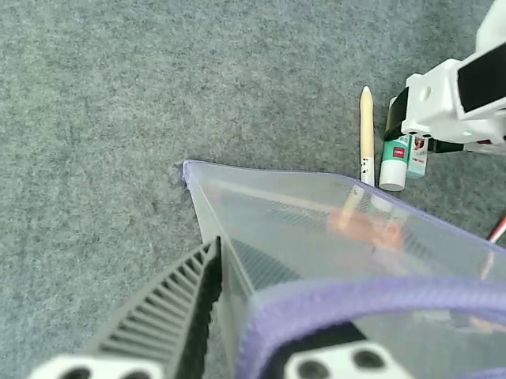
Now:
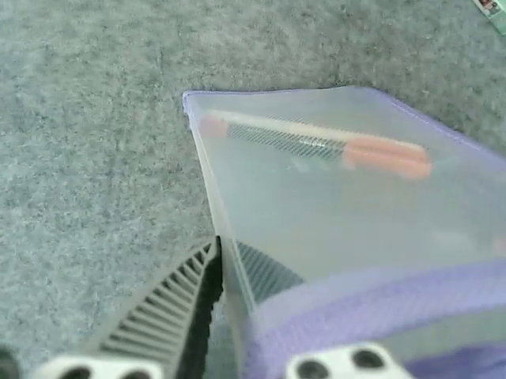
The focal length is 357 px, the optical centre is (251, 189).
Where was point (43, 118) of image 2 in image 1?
out of view
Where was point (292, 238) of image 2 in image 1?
hidden
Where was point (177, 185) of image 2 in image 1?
[95, 255]
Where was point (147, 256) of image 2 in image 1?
[65, 337]
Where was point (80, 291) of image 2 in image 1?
out of view
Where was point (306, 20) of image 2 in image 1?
[206, 93]
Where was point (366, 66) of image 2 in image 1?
[265, 126]
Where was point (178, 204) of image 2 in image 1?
[97, 276]
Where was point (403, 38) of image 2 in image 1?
[293, 100]
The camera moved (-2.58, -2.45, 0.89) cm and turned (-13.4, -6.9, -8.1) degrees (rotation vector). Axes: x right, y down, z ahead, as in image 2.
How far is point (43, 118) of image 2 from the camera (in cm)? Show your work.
In image 1: out of view, so can't triangulate
Depth ≈ 24.2 cm
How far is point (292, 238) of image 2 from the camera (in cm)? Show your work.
In image 1: hidden, so can't triangulate
Depth ≈ 18.5 cm
